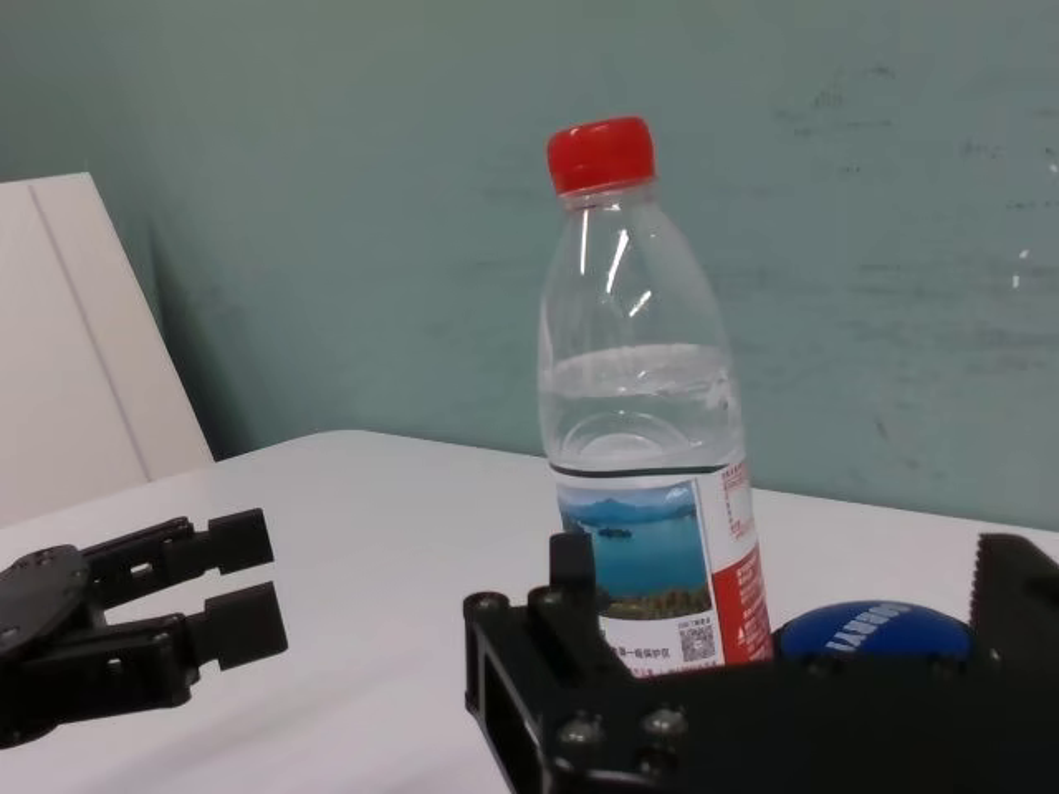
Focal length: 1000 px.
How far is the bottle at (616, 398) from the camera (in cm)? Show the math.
Real size ≈ 6.1 cm
Edge pixels: (540, 410), (735, 382)
Size in the image = sqrt((735 - 540)^2 + (410 - 382)^2) = 197 px
Depth = focal length * real size / size in the image = 1000 * 6.1 / 197 = 31.0 cm
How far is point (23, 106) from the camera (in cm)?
153.3
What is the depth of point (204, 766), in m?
0.426
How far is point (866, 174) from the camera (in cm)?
54.1
